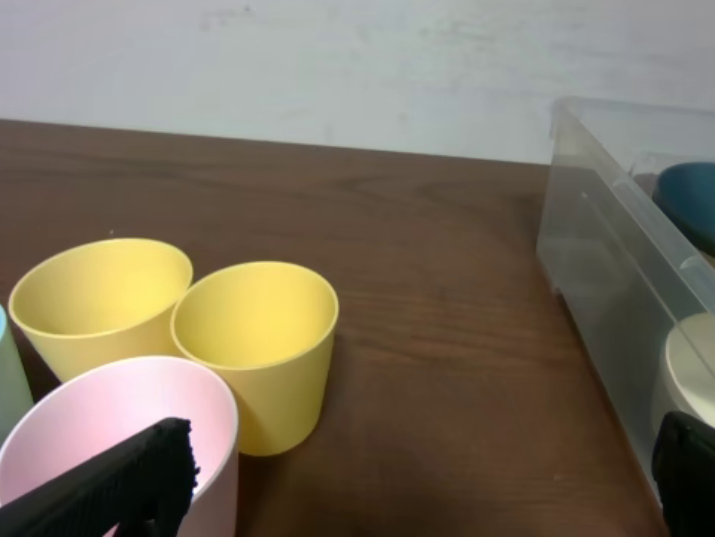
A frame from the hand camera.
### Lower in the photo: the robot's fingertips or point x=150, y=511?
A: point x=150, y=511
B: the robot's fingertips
A

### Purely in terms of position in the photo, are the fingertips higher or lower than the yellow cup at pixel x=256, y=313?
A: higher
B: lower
B

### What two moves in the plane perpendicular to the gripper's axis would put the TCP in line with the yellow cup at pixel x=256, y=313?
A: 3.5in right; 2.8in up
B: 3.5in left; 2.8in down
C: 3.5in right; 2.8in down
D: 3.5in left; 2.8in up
B

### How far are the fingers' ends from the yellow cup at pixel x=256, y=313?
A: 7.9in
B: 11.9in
A

